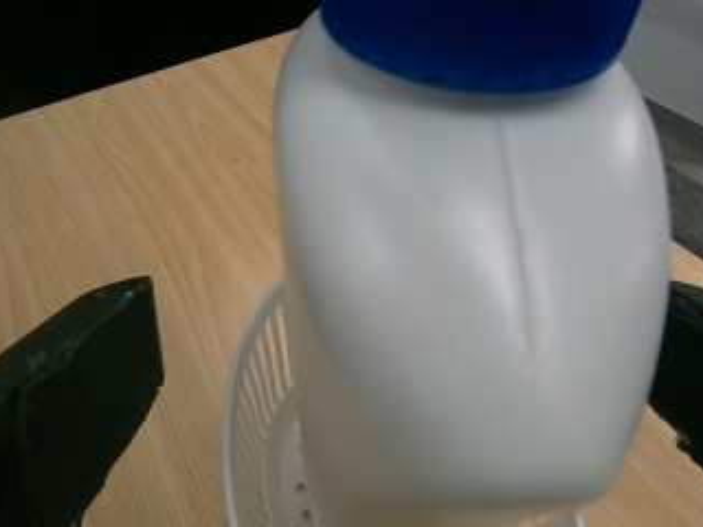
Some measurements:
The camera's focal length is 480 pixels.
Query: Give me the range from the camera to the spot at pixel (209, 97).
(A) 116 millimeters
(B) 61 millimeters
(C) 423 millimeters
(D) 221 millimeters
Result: C
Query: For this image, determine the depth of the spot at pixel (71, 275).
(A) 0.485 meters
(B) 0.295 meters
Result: B
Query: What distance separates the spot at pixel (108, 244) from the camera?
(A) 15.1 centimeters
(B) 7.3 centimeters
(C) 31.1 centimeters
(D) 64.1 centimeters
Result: C
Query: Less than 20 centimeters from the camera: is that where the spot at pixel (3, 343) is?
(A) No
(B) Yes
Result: A
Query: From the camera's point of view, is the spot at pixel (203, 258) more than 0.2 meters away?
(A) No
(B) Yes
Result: B
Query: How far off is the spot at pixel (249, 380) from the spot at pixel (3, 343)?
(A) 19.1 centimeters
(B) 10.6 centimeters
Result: A
